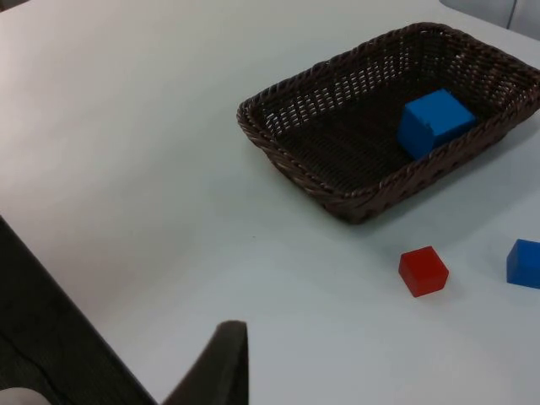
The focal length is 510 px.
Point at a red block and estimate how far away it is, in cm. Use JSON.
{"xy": [424, 273], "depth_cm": 43.6}
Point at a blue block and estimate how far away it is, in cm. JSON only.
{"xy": [435, 118], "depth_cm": 50.5}
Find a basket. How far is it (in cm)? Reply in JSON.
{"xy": [325, 124], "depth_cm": 59.1}
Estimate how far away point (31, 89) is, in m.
0.688
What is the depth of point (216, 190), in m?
0.549
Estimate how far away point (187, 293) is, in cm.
46.5
